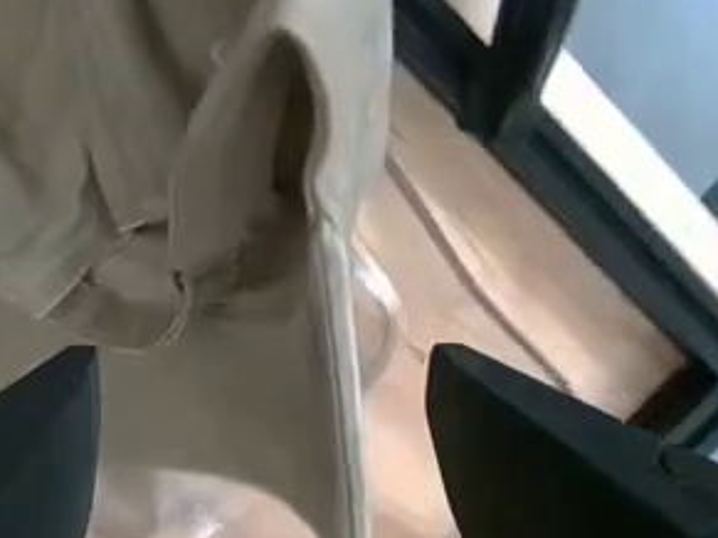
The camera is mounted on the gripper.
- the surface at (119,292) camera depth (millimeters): 245
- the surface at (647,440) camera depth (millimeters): 83
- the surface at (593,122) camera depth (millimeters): 291
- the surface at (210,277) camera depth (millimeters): 216
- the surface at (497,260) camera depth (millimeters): 304
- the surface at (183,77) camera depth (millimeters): 230
